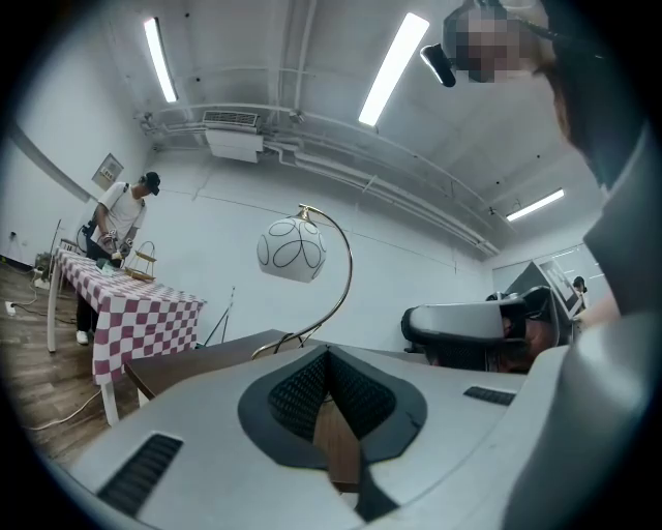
Seen from the camera, the shade at (290, 251) lies at a depth of 0.2 m.
The z-distance from the camera to the point at (276, 243) is 0.2 m.
Relative to the camera, the point at (264, 288) sits at a depth of 1.9 m.
In this image, the depth of the point at (287, 169) is roughly 2.3 m.
